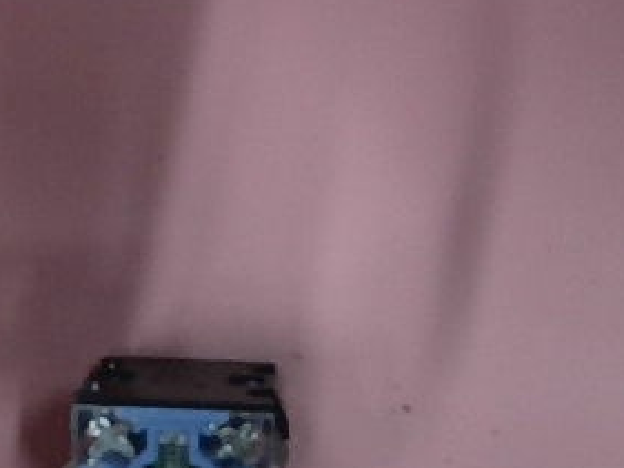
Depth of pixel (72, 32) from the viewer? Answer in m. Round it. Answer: 0.18 m
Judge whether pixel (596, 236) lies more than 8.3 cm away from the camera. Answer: yes
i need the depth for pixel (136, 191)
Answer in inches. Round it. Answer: 7 in
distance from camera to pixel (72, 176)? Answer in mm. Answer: 181 mm
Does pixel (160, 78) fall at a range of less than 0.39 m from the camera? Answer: yes
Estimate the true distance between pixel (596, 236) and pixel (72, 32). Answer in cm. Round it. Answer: 10 cm
